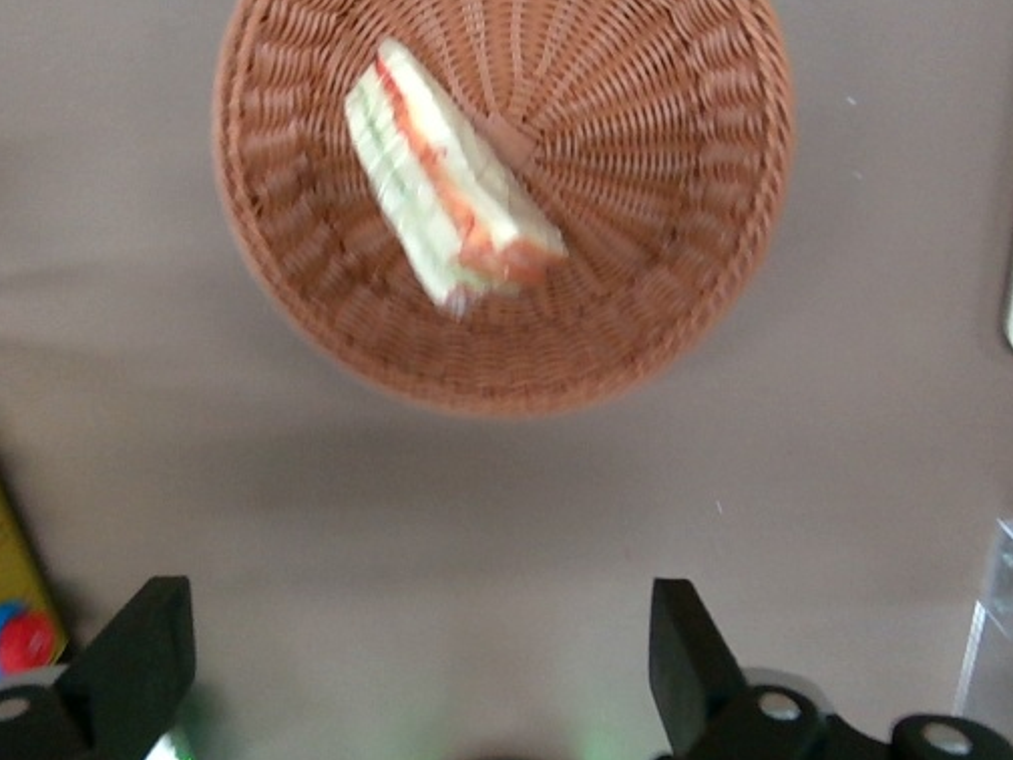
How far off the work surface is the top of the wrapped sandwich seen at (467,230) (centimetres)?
approximately 13.0 cm
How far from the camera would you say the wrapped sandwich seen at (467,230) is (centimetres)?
approximately 34.2 cm
